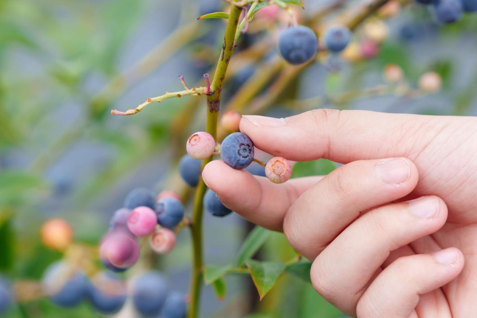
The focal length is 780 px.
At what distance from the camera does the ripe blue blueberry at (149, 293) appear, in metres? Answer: 0.261 metres, roughly.
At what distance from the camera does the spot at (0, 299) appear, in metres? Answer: 0.294 metres, roughly.
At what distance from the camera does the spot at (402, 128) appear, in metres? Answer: 0.217 metres, roughly.
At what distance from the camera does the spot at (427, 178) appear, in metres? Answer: 0.219 metres, roughly.
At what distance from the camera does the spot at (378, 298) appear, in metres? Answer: 0.210 metres, roughly.
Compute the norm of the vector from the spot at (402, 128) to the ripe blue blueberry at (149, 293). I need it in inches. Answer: ~4.1 inches
